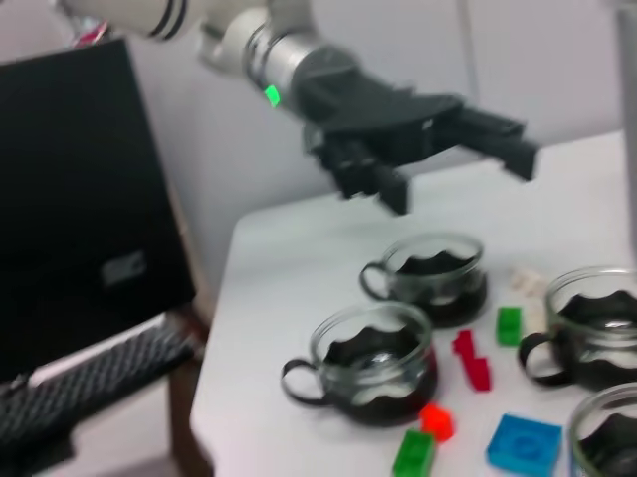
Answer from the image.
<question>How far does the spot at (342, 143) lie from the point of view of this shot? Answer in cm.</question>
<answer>Approx. 39 centimeters.</answer>
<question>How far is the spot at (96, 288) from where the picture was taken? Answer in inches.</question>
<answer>Approx. 29 inches.</answer>
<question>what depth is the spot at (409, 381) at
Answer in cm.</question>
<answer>Approx. 35 centimeters.</answer>
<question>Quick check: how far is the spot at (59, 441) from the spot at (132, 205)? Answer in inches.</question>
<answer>Approx. 12 inches.</answer>
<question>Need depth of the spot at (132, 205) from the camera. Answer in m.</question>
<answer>Approx. 0.71 meters.</answer>
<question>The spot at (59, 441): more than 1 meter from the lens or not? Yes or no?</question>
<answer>No.</answer>
